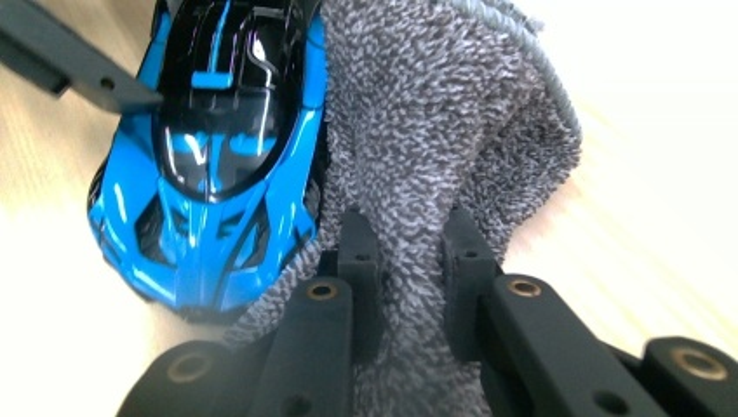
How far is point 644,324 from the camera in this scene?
11.5cm

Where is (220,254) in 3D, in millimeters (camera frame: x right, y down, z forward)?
(-41, 13, 104)

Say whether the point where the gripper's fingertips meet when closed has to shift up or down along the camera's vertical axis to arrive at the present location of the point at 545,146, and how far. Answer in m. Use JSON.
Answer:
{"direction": "up", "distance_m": 0.022}

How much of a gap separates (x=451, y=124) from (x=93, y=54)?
8.1 centimetres

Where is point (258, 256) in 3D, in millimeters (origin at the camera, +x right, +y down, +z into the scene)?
(-29, 13, 99)

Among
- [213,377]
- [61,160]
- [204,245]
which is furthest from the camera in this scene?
[61,160]

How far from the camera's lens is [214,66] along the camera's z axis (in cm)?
11.1

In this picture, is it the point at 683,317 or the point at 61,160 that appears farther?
the point at 61,160

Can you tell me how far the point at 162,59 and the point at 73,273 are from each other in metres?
0.075

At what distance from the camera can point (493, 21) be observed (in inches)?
2.89

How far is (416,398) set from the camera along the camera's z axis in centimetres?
6.8

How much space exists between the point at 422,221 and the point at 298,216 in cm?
3.7

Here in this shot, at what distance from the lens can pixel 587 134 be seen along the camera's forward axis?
13.6cm

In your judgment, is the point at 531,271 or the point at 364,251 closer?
the point at 364,251

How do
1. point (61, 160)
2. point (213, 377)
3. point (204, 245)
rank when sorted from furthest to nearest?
point (61, 160) → point (204, 245) → point (213, 377)

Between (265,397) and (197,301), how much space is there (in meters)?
0.066

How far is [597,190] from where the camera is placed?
0.129 meters

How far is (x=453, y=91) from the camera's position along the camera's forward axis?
71 mm

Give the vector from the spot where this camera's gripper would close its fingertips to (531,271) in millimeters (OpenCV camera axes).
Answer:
(43, 14, 8)

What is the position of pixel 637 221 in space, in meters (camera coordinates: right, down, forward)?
(0.090, 0.005, 0.125)

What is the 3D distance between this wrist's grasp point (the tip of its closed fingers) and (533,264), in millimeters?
47

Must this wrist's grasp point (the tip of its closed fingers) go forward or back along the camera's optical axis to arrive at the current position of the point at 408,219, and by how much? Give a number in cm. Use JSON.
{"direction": "back", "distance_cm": 4.0}

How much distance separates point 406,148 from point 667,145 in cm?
11.8

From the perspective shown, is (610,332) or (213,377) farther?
(610,332)

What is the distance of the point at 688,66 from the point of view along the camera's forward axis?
0.145 metres

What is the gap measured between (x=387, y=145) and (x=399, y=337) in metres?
0.037

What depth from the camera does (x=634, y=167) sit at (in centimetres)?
13.2
